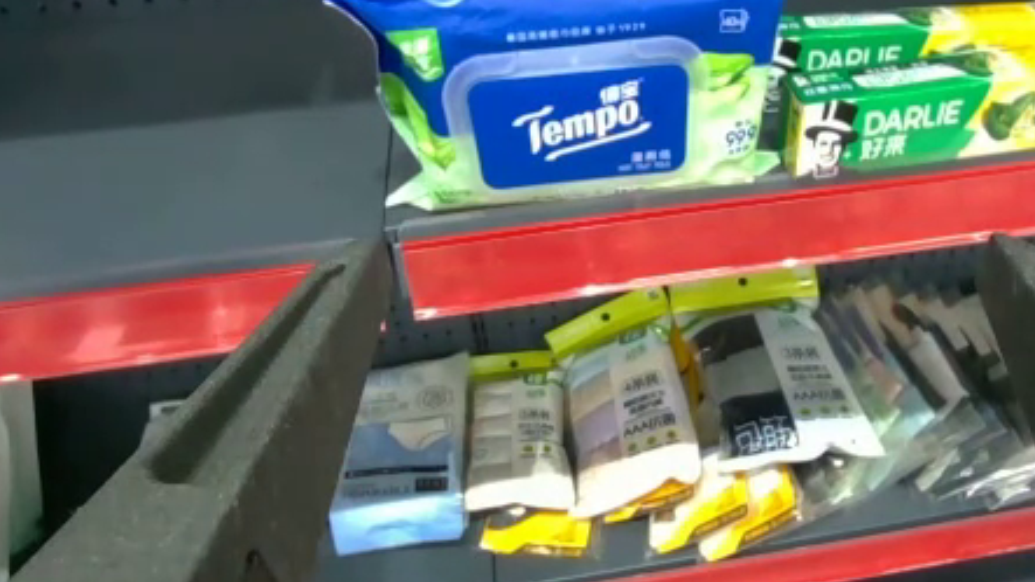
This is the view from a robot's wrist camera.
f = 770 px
Is the green wipes pack at pixel 573,85 farther from the camera than the white pack at pixel 517,452, or is it the other way around?
Answer:
the white pack
The green wipes pack at pixel 573,85 to the white pack at pixel 517,452, how far? No need to be exact.
Answer:
48 cm
With the gripper opened to 5 cm, will the white pack at pixel 517,452 fit between the fingers?
Answer:
no
